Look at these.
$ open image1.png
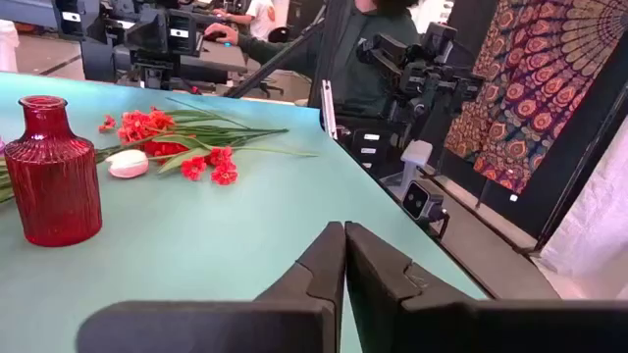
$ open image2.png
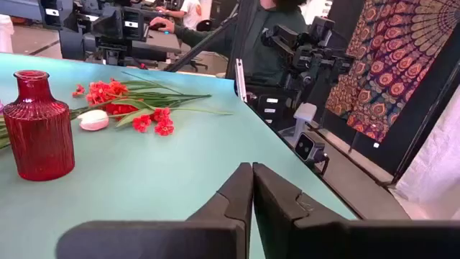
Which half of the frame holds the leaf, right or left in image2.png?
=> Left.
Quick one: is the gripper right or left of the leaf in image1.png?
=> Right.
